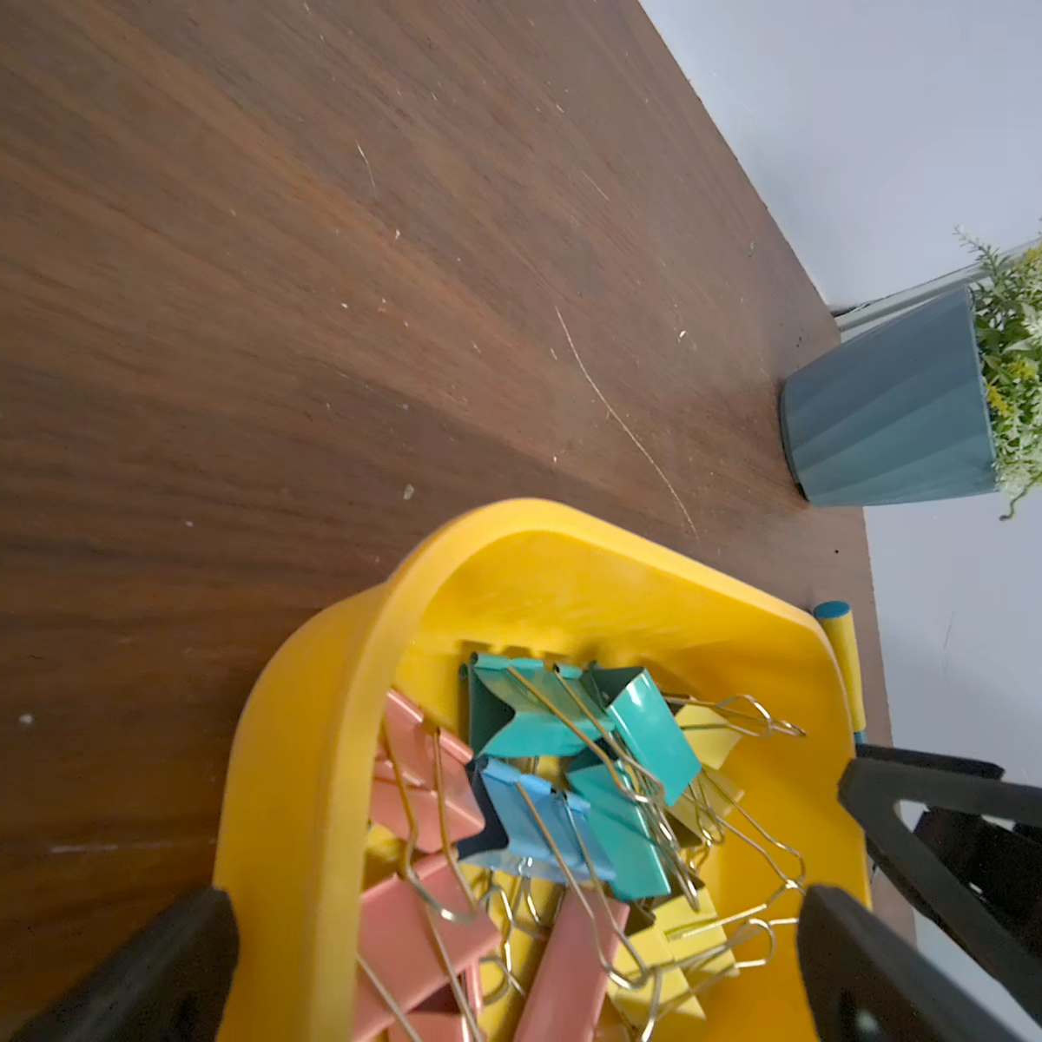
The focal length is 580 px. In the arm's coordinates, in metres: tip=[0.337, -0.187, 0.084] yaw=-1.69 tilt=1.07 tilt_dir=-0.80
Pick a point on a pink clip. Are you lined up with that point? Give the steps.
Pink clip: pixel (568, 989)
Going straight down, the gripper lands at: (302, 853)
Error right in the image ≈ 0.079 m
Error up in the image ≈ -0.041 m
Image right, in the arm's axes = (cos(yaw), sin(yaw)) = (cos(-1.69), sin(-1.69)) = (-0.119, -0.993)
Image up, in the arm's axes = (-sin(yaw), cos(yaw)) = (0.993, -0.119)
Move = error right · image right + error up · image up = 0.079 · (-0.119, -0.993) + (-0.041) · (0.993, -0.119) = (-0.050, -0.074) m
Goal = tip + move = (0.337, -0.187) + (-0.050, -0.074) = (0.287, -0.261) m
Length of the move = √((-0.050)² + (-0.074)²) = 0.089 m
Lined up (within 0.02 m)? 0.089 ≥ 0.02, so no
